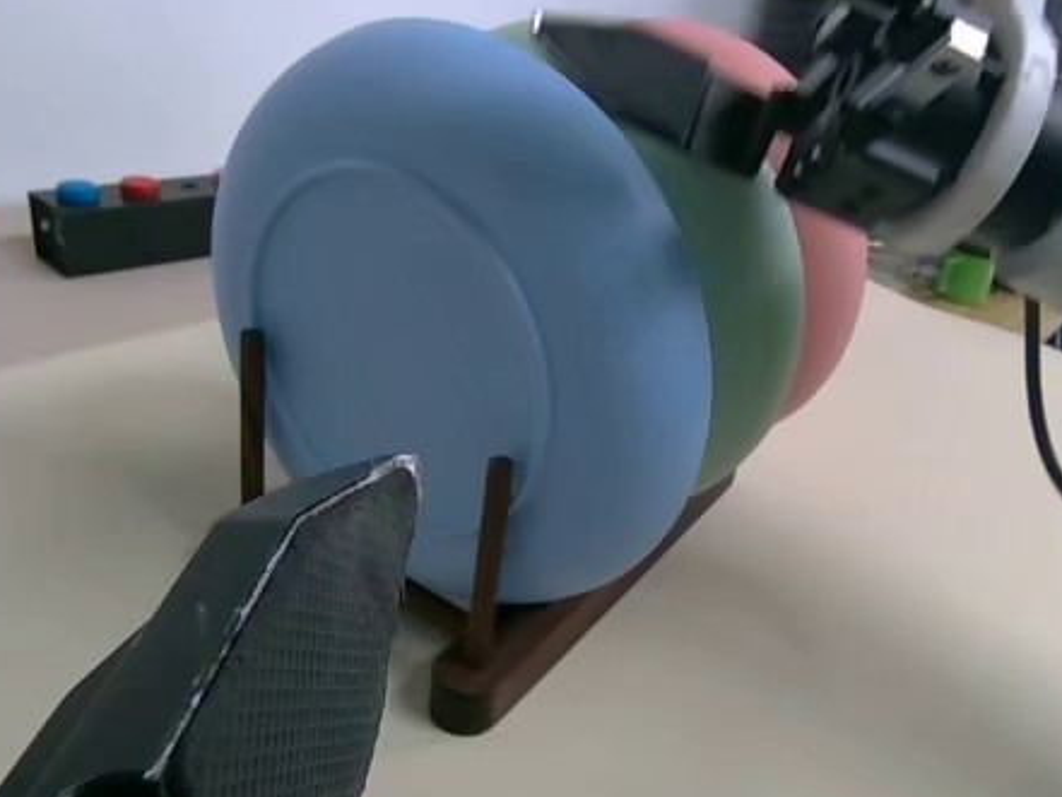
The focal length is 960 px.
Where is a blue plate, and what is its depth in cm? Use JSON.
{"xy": [451, 244], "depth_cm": 24.1}
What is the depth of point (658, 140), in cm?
25.3
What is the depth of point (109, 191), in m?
0.552
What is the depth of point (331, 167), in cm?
24.8
